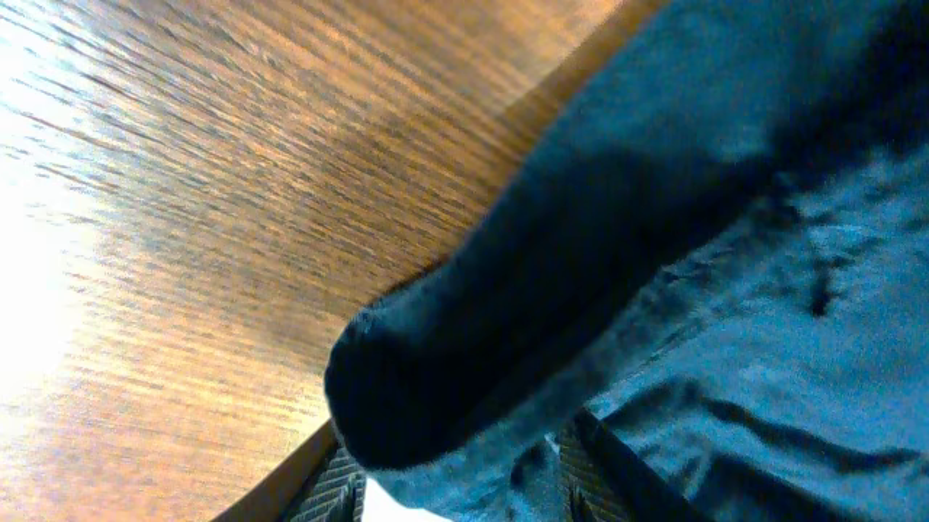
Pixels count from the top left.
Is it a move to the right to line the TCP up with the garment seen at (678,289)?
Answer:
Yes.
Up or down from the gripper's aim in the wrist cam: how far to the garment, in m? Use signs: + is down.
Answer:
-0.030
Tell me the distance from the viewpoint to the garment. (Unit: m)
Answer:
0.085
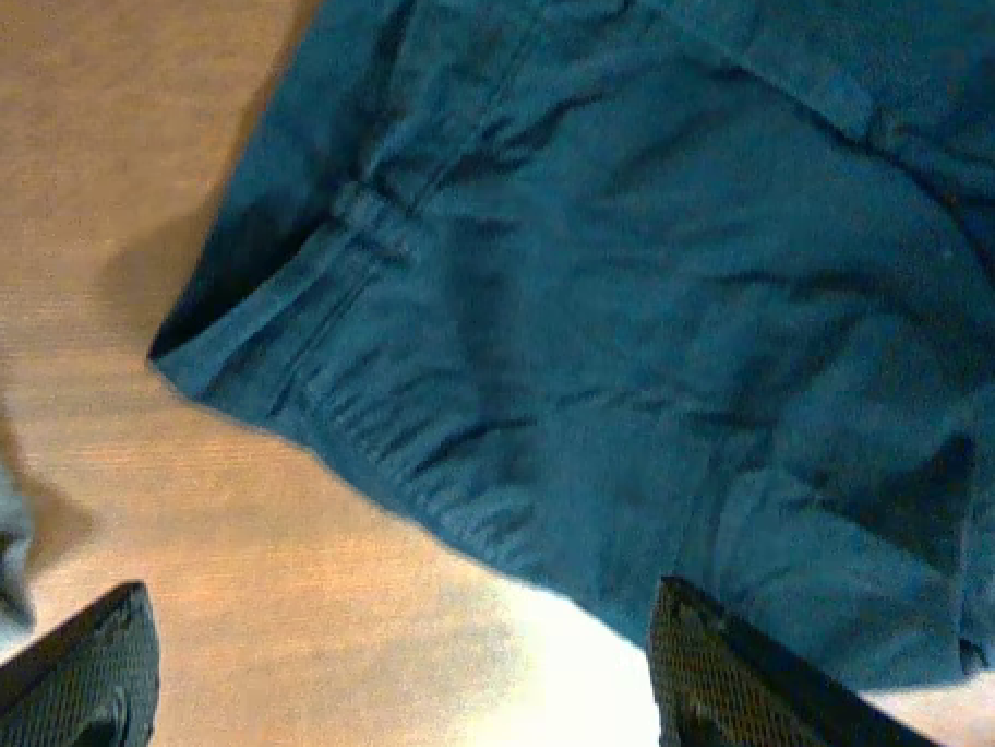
Is it a move to the right to line the TCP up with the blue fabric seen at (646,287)?
Answer:
Yes.
Tell me the distance from the viewpoint to the blue fabric seen at (646,287). (Unit: m)
Answer:
0.269
